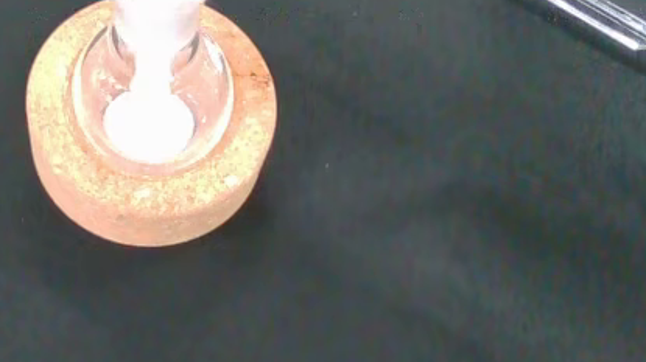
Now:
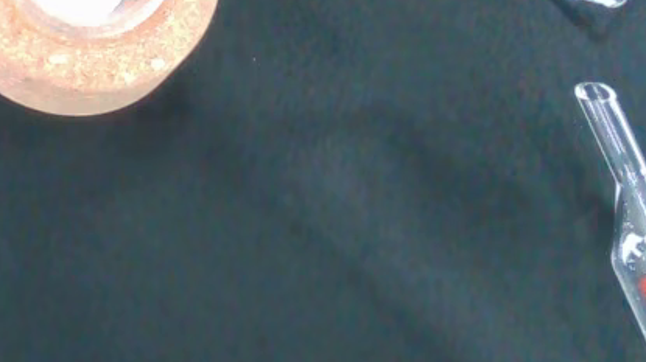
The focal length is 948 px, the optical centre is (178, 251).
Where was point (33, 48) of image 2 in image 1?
[119, 189]
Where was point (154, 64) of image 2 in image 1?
[228, 181]
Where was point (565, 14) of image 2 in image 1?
[629, 66]
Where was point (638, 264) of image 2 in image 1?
out of view
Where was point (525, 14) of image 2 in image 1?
[586, 74]
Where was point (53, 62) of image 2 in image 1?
[138, 197]
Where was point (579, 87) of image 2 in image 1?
out of view
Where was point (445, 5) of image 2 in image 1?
[503, 82]
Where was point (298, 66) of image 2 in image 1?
[369, 163]
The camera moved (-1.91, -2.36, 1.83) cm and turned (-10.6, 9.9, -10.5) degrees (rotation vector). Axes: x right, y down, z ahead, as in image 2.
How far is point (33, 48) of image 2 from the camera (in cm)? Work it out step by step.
In image 1: (119, 189)
Lens distortion: small
Corrected for the turn = (119, 189) rotated by (10.6, -9.9, 10.5) degrees = (-23, -21)
Shift in y = -21 − 48 = -69 px
Pixels from centre = -21 − 251 = -272 px
Depth = (focal length × move down − pixels from centre × move ahead) ÷ shift = (948 × (-2.36) − (-272) × 1.83) ÷ (-69) = (-2237.28 − (-497.76)) ÷ (-69) = -1739.52 ÷ (-69) = 25.2 cm
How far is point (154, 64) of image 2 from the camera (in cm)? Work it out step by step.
In image 1: (228, 181)
Lens distortion: small
Corrected for the turn = (228, 181) rotated by (10.6, -9.9, 10.5) degrees = (92, -5)
Shift in y = -5 − 64 = -69 px
Pixels from centre = -5 − 251 = -256 px
Depth = (focal length × move down − pixels from centre × move ahead) ÷ shift = (948 × (-2.36) − (-256) × 1.83) ÷ (-69) = (-2237.28 − (-468.48)) ÷ (-69) = -1768.8 ÷ (-69) = 25.6 cm
